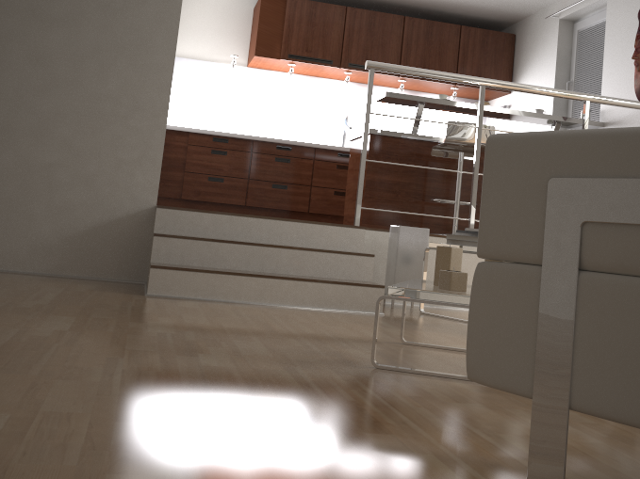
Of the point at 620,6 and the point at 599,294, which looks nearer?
the point at 599,294

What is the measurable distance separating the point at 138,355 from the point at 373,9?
6.84 m

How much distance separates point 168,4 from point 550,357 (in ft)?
13.7

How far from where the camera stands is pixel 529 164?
48.3 inches

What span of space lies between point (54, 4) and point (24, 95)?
0.56 m

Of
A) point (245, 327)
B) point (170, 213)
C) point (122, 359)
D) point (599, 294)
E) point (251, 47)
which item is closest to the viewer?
point (599, 294)

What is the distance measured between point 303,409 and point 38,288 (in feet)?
8.05

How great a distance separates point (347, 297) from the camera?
434 centimetres

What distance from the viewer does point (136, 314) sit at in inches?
131

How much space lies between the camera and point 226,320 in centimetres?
343

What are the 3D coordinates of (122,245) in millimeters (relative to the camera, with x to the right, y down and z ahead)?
(-1138, 26, 4825)

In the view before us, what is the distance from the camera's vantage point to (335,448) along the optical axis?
5.18ft

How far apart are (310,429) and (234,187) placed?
6.31 m

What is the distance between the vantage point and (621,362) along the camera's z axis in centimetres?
109

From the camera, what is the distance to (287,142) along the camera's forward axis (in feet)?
26.1

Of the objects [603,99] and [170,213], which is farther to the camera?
[603,99]

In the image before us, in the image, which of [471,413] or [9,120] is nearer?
[471,413]

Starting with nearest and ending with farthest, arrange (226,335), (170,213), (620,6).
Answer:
(226,335)
(170,213)
(620,6)

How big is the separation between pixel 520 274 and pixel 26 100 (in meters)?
4.07

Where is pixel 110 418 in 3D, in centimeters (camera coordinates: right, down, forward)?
(-40, 34, 164)

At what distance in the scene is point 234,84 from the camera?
27.9 feet

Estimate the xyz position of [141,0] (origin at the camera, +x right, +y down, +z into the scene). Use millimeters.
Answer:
(-1059, -1417, 4797)

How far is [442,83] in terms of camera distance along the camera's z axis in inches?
327
